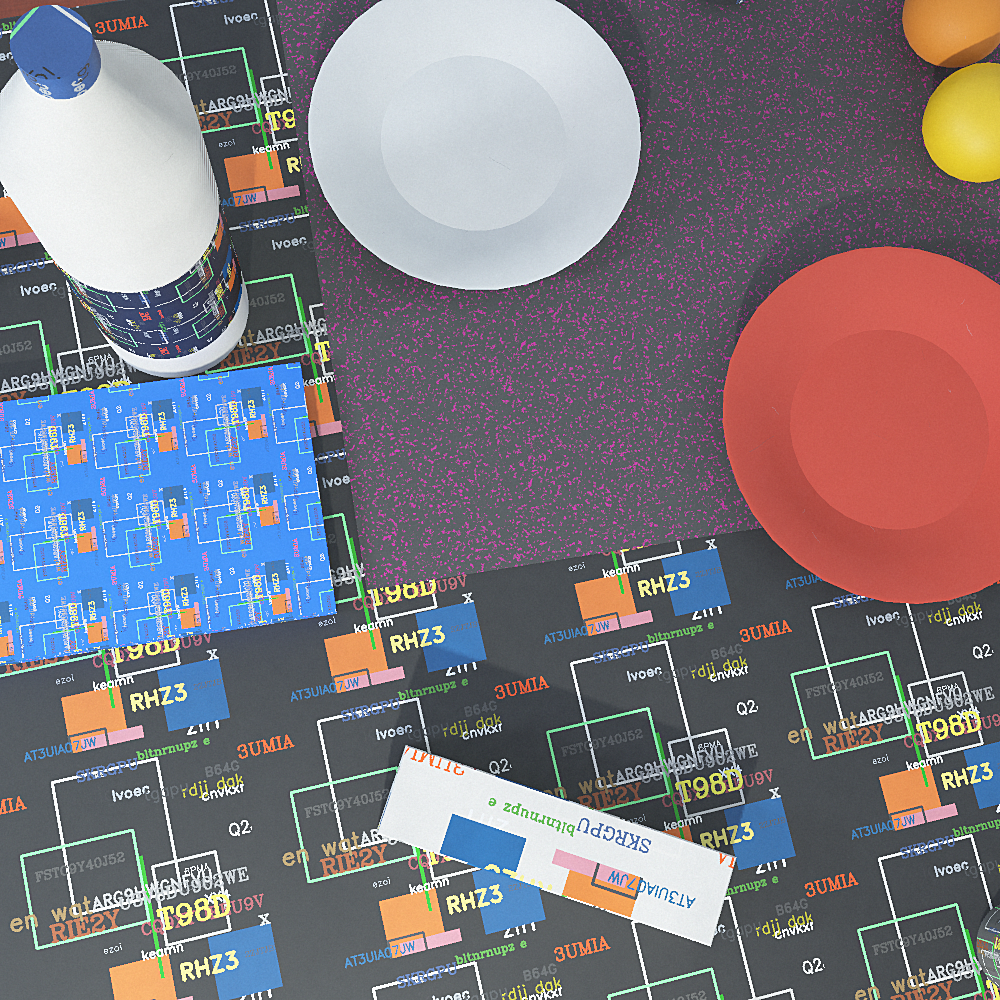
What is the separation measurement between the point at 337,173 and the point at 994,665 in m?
0.495

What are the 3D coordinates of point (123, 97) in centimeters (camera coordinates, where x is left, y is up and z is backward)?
(14.9, 16.0, -53.3)

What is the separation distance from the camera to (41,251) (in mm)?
802

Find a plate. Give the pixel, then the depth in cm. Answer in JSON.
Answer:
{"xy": [474, 138], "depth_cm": 83.4}

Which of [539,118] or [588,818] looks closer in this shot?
[588,818]

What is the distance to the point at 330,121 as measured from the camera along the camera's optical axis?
2.672ft

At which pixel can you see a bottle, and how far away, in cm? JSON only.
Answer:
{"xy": [121, 193], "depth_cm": 55.6}

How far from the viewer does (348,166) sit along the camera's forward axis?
814mm

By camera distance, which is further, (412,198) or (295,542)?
(412,198)

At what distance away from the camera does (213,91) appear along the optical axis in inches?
32.64

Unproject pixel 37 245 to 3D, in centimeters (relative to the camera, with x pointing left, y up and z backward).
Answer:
(27.6, 15.2, -80.2)

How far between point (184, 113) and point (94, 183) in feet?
0.173

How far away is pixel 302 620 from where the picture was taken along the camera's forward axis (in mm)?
778

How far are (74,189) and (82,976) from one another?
1.417 feet

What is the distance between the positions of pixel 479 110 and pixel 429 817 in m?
0.430

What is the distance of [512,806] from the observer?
73.0cm

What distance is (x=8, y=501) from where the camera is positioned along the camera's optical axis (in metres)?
0.759

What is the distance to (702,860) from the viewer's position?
735mm

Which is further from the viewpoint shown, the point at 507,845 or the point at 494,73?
the point at 494,73
